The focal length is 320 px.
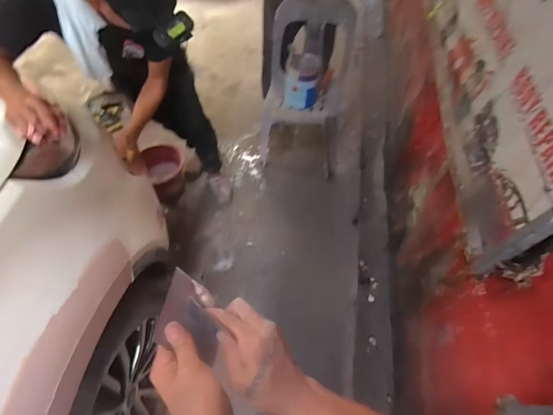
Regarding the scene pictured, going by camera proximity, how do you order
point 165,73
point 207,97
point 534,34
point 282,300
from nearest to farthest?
point 534,34 < point 165,73 < point 282,300 < point 207,97

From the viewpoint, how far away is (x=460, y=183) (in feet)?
3.136

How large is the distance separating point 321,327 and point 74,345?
3.210 feet

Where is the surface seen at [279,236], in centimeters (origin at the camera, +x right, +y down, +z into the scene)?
(1.5, 15.1, 164.7)

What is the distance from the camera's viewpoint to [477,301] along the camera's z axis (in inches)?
38.22

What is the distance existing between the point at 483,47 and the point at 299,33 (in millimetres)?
883

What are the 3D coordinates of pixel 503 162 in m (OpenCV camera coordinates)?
(0.529, -0.106, 0.761)

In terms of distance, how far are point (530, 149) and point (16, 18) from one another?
3.972 feet

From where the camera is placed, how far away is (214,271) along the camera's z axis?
1.493 m

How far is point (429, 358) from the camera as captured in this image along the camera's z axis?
1214mm

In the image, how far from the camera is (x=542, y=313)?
735 mm

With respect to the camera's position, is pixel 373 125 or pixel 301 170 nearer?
pixel 301 170

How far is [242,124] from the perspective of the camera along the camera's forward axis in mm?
1948

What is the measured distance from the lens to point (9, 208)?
584mm

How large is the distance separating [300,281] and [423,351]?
55.0 cm

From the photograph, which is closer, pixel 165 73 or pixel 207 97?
pixel 165 73

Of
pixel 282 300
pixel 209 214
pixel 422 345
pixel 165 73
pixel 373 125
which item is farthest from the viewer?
pixel 373 125

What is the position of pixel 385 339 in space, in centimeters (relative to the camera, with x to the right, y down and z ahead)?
(55.0, 66.6, 163.6)

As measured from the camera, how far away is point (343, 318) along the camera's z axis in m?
1.317

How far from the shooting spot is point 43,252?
23.99 inches

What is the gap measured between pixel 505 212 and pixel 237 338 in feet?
2.255

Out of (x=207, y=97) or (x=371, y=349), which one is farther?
(x=207, y=97)

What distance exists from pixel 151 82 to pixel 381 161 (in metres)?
1.501
